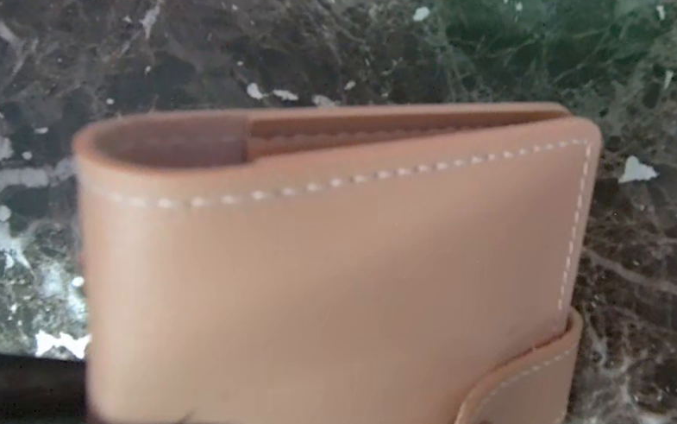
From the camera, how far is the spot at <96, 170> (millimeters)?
71
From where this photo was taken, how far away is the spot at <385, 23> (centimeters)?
15.2
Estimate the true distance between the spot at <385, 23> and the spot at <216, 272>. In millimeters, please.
96
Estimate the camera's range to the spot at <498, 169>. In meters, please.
0.083
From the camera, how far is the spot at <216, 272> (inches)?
3.0
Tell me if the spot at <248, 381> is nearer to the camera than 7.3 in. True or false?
True
